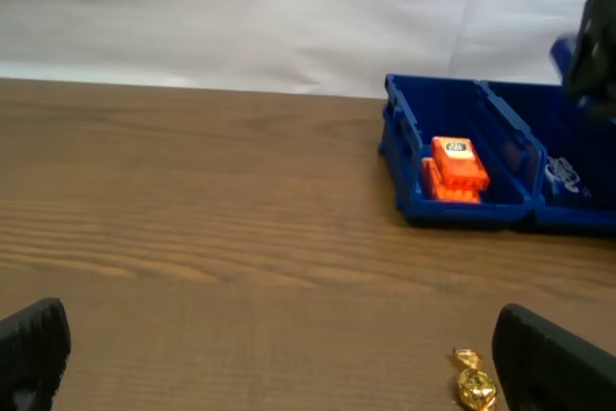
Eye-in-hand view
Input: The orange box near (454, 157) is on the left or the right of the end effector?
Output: right
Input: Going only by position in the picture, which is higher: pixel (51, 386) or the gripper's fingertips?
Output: the gripper's fingertips
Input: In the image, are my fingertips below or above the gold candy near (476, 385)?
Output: above
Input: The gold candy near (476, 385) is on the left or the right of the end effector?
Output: right
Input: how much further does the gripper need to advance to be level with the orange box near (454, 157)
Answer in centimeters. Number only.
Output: 29.7
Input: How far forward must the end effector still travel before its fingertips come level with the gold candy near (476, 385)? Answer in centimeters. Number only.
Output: 10.3
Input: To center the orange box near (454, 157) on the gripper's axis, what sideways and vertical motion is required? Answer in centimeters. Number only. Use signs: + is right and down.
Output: [15.7, 9.5]
